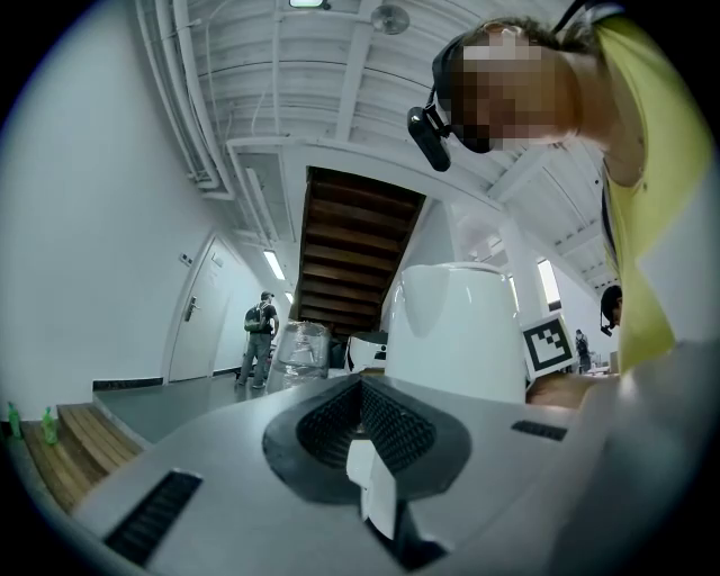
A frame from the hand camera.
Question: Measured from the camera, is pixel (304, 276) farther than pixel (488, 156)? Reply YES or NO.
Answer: YES

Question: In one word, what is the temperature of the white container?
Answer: Unknown

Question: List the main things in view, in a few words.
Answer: People, wooden stairs, door, white container, clear container, green bottles, printed marker

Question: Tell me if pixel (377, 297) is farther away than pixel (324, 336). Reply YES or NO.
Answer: YES

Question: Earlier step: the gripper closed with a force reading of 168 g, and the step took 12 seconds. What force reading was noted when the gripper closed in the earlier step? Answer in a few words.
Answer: 168 g

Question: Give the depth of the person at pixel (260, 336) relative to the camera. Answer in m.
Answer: I'd say 2.48 m.

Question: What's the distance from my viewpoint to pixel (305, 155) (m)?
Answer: It's about 1.30 m away.

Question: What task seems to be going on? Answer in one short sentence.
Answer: Someone wearing head-mounted gear seems to be handling items on a table with a gripper.

